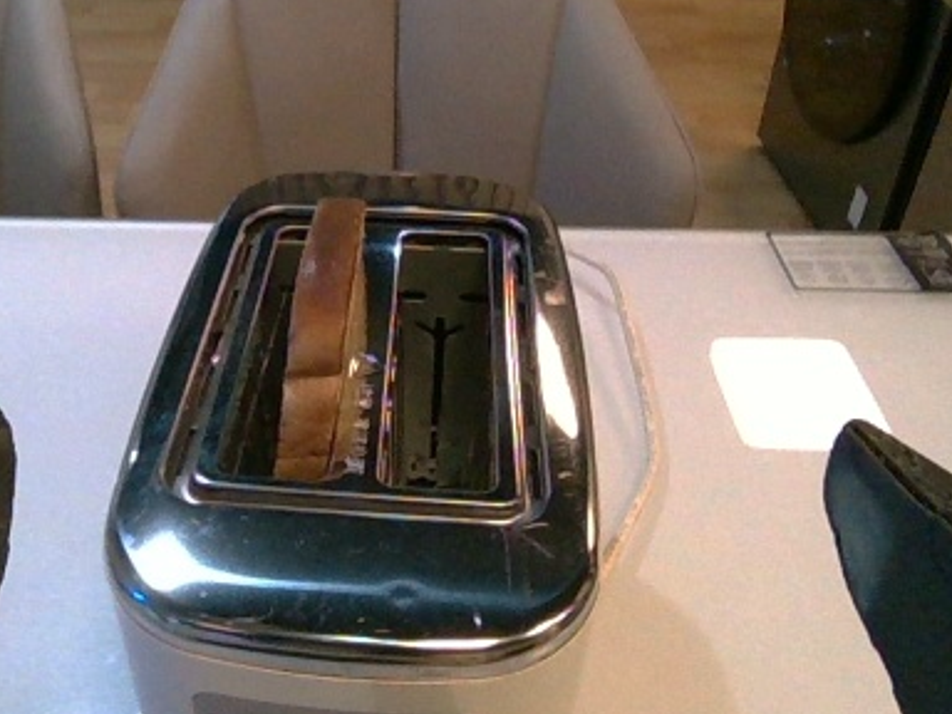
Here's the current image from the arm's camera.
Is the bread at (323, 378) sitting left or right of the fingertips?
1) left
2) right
1) left
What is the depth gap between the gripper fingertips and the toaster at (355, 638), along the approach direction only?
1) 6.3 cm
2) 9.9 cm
2) 9.9 cm
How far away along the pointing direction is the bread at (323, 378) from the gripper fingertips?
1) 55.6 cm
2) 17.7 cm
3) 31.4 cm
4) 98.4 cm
2) 17.7 cm
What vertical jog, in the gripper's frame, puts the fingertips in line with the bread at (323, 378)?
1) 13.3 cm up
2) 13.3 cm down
2) 13.3 cm down
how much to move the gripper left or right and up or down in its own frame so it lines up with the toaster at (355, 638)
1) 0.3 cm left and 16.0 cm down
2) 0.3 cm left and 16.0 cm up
1) 0.3 cm left and 16.0 cm down
